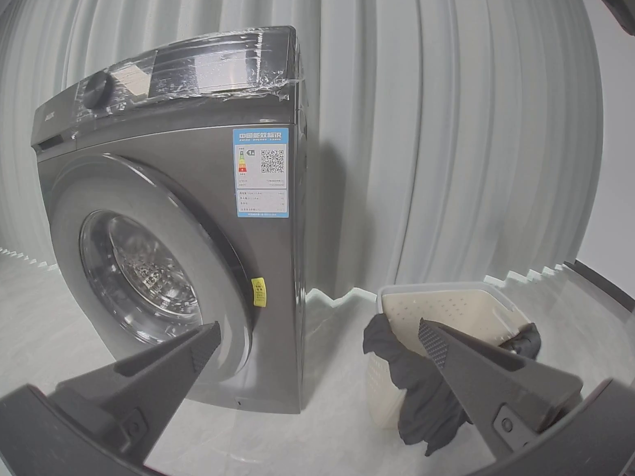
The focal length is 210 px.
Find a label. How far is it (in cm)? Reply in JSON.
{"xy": [260, 173], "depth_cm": 24.9}
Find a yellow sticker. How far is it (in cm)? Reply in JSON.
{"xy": [258, 292], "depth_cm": 30.7}
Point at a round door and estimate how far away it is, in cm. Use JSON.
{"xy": [140, 277], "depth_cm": 40.7}
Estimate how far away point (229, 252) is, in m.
0.276
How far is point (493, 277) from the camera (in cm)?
103.1
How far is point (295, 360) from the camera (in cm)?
36.5
